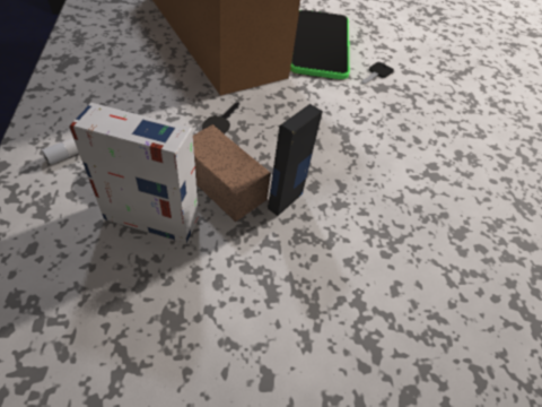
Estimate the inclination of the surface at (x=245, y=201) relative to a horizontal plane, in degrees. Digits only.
90
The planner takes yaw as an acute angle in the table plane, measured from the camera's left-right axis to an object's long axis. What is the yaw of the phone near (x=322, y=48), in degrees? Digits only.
83
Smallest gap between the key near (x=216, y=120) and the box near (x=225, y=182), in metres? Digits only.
0.023
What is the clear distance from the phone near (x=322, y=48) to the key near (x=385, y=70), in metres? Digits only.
0.016
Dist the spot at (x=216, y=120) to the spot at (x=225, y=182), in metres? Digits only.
0.114
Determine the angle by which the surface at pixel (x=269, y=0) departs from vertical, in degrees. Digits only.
0
